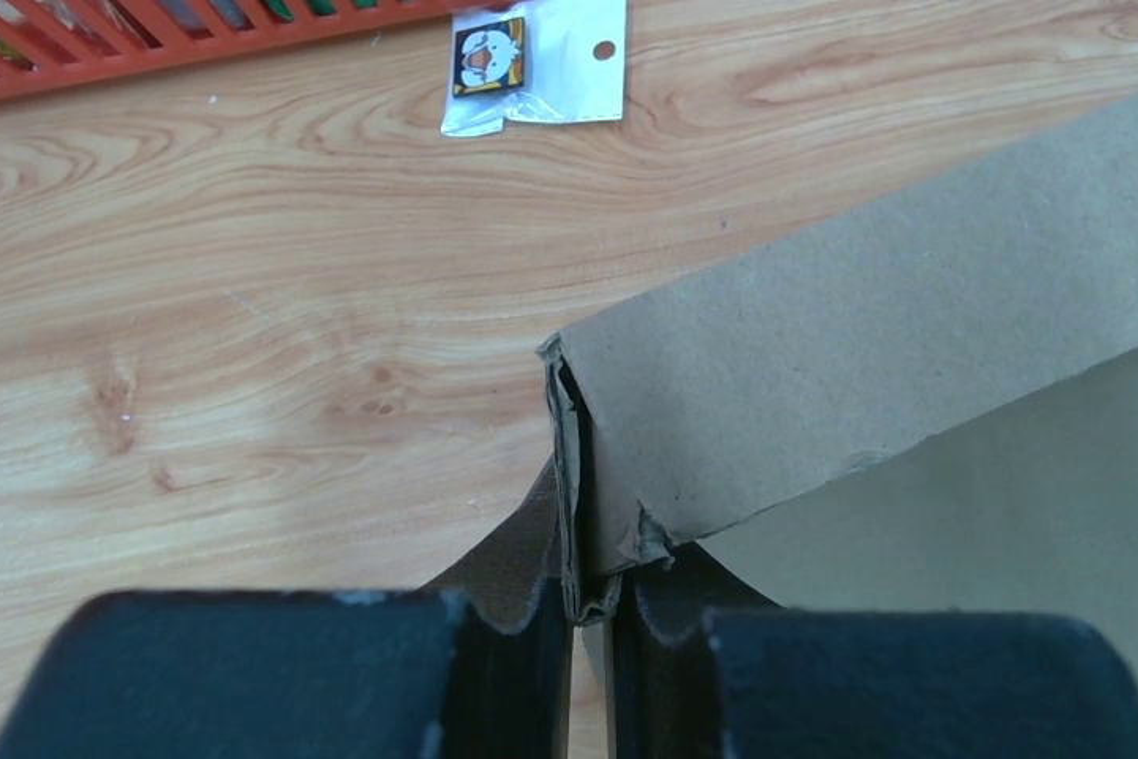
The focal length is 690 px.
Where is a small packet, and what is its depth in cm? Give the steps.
Pixel: (541, 51)
Edge pixels: (451, 67), (623, 67)
Size in pixels = 623 - 451 = 172 px
True size ≈ 6.1 cm
Distance from the camera = focal length * true size / size in pixels = 690 * 6.1 / 172 = 24.5 cm
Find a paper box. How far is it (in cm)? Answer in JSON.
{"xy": [931, 399], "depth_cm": 9.3}
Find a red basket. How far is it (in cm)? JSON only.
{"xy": [0, 48], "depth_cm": 22.5}
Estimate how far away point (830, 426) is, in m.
0.093
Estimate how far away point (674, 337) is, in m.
0.099
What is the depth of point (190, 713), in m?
0.030
